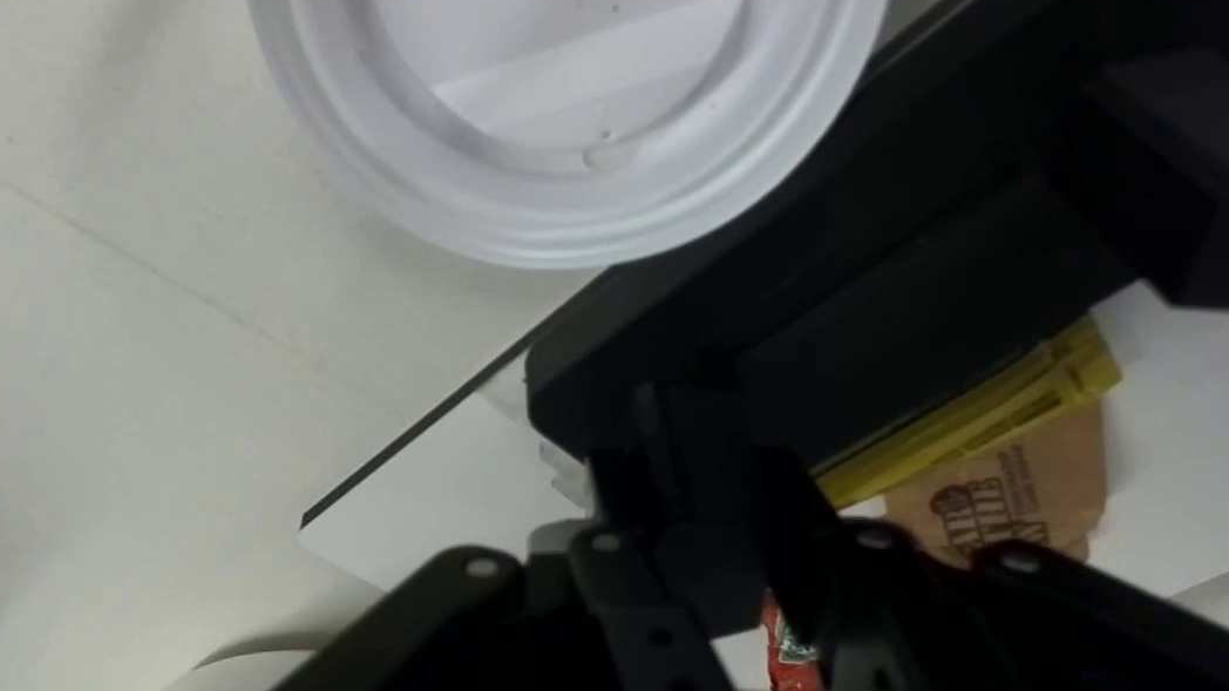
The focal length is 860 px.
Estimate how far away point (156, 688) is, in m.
0.281
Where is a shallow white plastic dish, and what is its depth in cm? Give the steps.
Location: (558, 112)
Endpoints: (296, 117), (833, 117)
Size in the image = 833 - 296 = 537 px
Actual size ≈ 8.7 cm
Distance = focal length × actual size / size in the image = 860 × 8.7 / 537 = 13.9 cm
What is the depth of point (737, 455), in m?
0.155
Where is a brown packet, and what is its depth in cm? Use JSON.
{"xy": [1022, 490], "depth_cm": 20.4}
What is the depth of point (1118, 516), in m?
0.235
